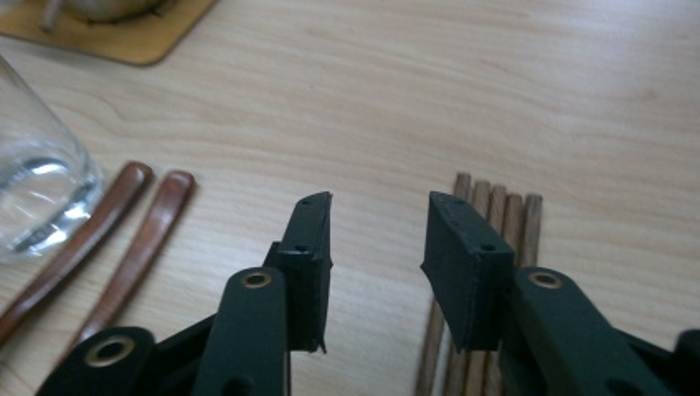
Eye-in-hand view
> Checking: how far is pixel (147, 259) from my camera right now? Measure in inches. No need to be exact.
~6 inches
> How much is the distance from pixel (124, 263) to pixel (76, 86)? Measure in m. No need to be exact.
~0.14 meters
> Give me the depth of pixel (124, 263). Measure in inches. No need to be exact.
~6 inches
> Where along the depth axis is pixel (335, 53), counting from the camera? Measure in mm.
~230 millimeters
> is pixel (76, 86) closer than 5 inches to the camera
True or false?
false
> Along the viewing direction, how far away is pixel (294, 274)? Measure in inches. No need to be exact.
~3 inches
